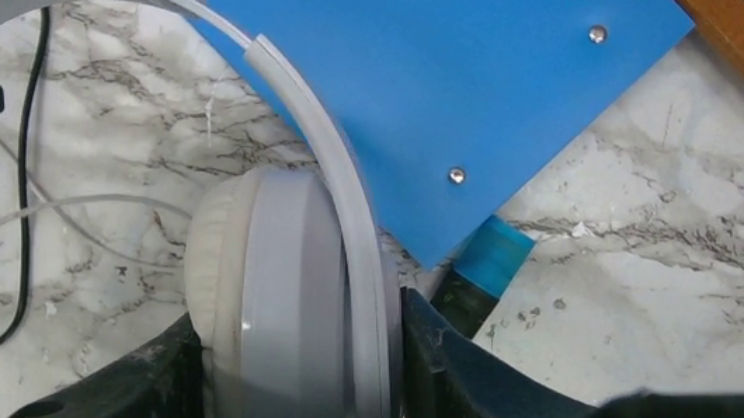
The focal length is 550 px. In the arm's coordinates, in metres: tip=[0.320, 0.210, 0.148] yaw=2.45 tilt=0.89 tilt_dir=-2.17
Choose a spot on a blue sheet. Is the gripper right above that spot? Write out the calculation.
Blue sheet: at (435, 11)
Going straight down, the gripper lands at: (323, 301)
Error right in the picture ≈ 0.036 m
Error up in the picture ≈ 0.122 m
Picture right, in the arm's axes = (cos(yaw), sin(yaw)) = (cos(2.45), sin(2.45)) = (-0.770, 0.638)
Picture up, in the arm's axes = (-sin(yaw), cos(yaw)) = (-0.638, -0.770)
Move = error right × picture right + error up × picture up = 0.036 × (-0.770, 0.638) + 0.122 × (-0.638, -0.770) = (-0.106, -0.071) m
Target = tip + move = (0.320, 0.210) + (-0.106, -0.071) = (0.214, 0.139) m
Distance to move = √((-0.106)² + (-0.071)²) = 0.128 m
Lined up (within 0.02 m)? 0.128 ≥ 0.02, so no
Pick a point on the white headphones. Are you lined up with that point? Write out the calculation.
White headphones: at (292, 292)
Going straight down, the gripper lands at: (323, 301)
Error right in the picture ≈ 0.000 m
Error up in the picture ≈ 0.006 m
Picture right, in the arm's axes = (cos(yaw), sin(yaw)) = (cos(2.45), sin(2.45)) = (-0.770, 0.638)
Picture up, in the arm's axes = (-sin(yaw), cos(yaw)) = (-0.638, -0.770)
Move = error right × picture right + error up × picture up = 0.000 × (-0.770, 0.638) + 0.006 × (-0.638, -0.770) = (-0.004, -0.005) m
Target = tip + move = (0.320, 0.210) + (-0.004, -0.005) = (0.316, 0.205) m
Distance to move = √((-0.004)² + (-0.005)²) = 0.006 m
Lined up (within 0.02 m)? 0.006 < 0.02, so yes
